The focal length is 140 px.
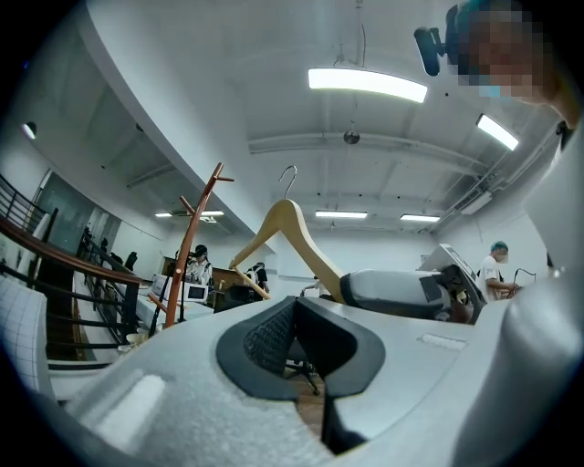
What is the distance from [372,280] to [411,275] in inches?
1.11

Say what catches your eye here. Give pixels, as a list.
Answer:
- hanger (297, 232)

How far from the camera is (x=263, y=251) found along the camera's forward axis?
4.285 meters

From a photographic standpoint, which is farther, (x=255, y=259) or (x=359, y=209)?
(x=255, y=259)

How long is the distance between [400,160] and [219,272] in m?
5.706

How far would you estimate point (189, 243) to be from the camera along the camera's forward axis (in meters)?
0.446

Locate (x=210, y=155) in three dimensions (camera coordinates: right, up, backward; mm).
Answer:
(-1013, 925, -1414)

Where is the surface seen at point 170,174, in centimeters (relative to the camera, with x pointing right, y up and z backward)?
(-329.3, 150.8, -280.7)

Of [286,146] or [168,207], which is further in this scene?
[168,207]

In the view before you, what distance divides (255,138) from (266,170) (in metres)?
0.731

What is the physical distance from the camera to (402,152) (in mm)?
1789

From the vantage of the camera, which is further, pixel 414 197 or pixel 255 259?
pixel 255 259

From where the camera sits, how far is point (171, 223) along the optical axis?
5.005m

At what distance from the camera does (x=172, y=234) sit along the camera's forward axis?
482.2 centimetres

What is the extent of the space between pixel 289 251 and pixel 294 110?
3.497m

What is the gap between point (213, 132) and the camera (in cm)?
137.9

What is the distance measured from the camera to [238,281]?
4077 millimetres

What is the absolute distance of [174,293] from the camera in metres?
0.362
